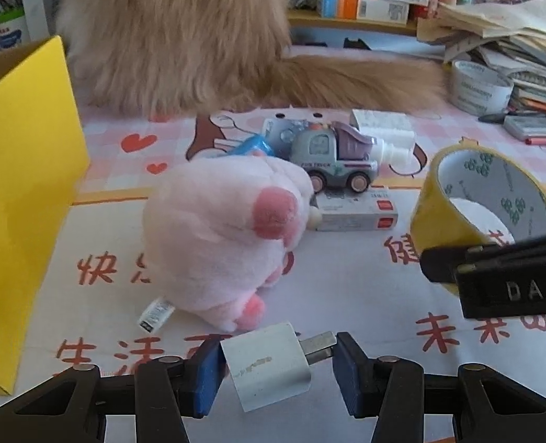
### If you measured from the camera, would the point at <171, 111> or the point at <41, 24> be closer?
point at <171, 111>

### Work out how far the point at <321, 89> is from the camera's viewpoint. (Unit: centimetres) Leave out the unit.
38.5

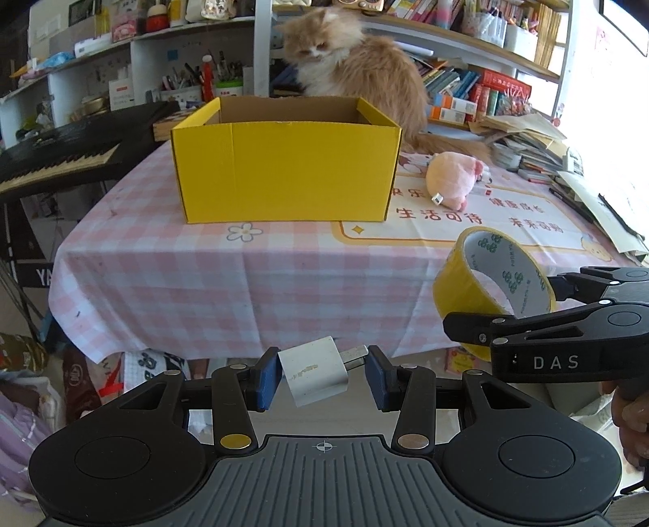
### If you measured from the camera, would the point at <400, 79> or the point at <509, 232> be closer?
point at <509, 232>

### Work out how far the point at <400, 371> is from the camera's viewpoint. (Unit: centimetres) Leave out the unit.
10.1

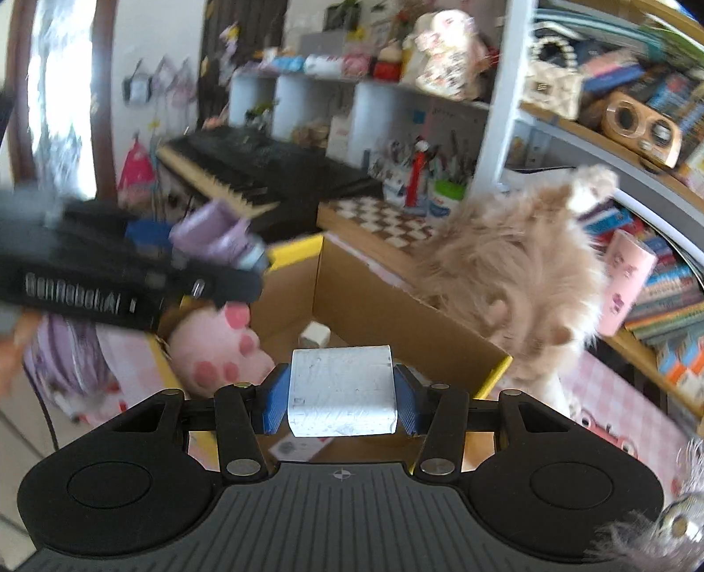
### If you measured from the camera, would the point at <278, 178> or the point at <397, 72> be closer?
point at <397, 72>

### Work out how far the point at <91, 190> is from the camera's viewpoint. (Unit: centimetres) Leave out the unit.
189.8

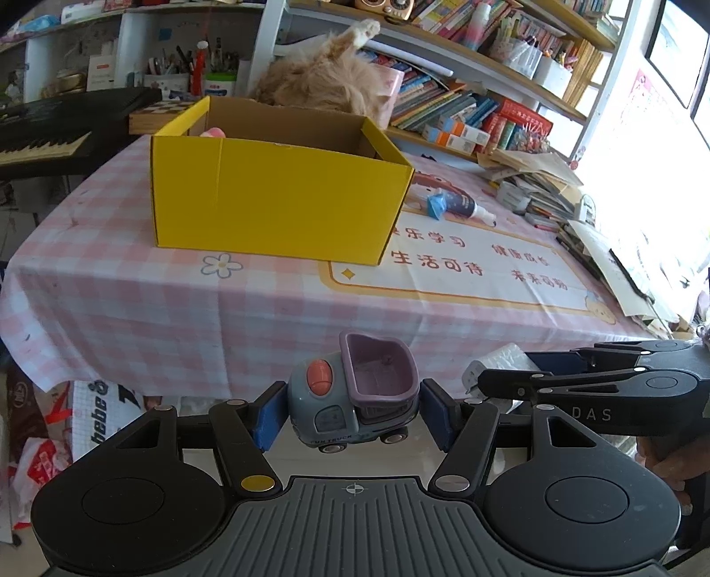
### If you measured from the camera, would the point at <314, 487> or the point at <553, 221> be closer?
point at <314, 487>

### Work out how far the point at <246, 420> is from the camera's viewpoint. (Unit: centimetres) Leave out the unit.
9.7

